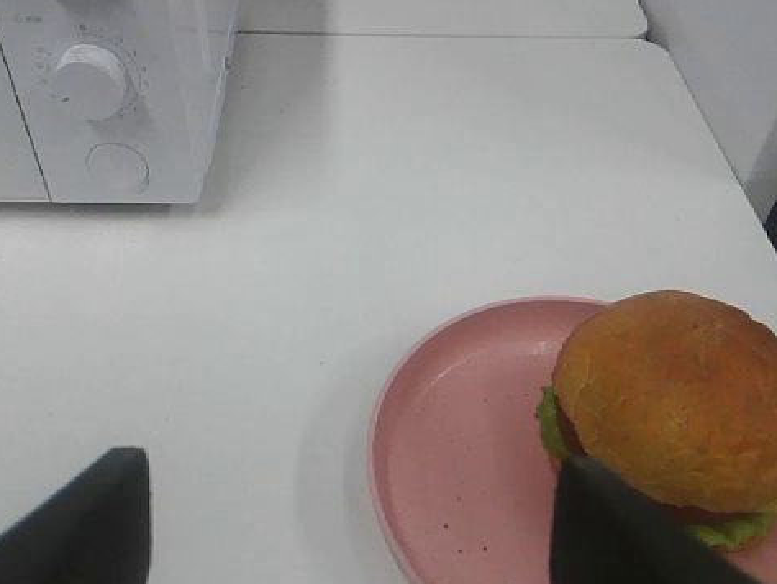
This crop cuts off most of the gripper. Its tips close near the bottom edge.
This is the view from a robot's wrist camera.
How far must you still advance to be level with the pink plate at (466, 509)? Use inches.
Looks like 8.4 in.
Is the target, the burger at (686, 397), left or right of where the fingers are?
That's right.
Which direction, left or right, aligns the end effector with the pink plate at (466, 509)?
Right, I think.
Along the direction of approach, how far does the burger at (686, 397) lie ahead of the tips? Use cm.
Close to 17.1 cm.
